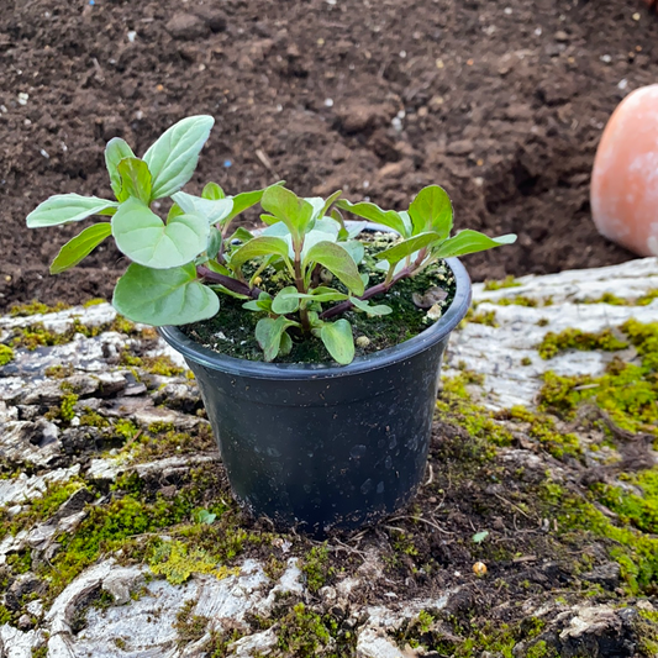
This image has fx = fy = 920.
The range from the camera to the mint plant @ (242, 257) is 0.32 m.
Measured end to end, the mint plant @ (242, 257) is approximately 0.16 m.
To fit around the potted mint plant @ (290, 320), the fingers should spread 0.16 m.
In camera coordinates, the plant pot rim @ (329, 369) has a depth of 0.31 m.
